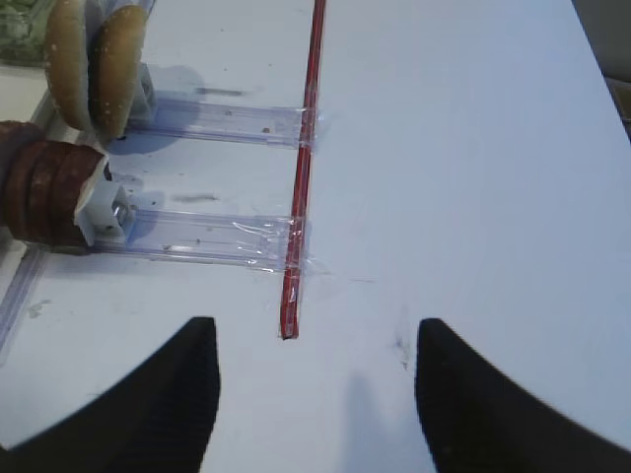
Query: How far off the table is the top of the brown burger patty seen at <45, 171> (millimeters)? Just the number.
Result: 61
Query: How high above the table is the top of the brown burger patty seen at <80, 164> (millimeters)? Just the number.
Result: 57
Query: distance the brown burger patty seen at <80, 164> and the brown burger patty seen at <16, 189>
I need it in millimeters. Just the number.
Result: 36
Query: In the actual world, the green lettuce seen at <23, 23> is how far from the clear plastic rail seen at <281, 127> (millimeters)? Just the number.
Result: 221
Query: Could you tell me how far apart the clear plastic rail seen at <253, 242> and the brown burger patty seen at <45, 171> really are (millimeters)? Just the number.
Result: 130
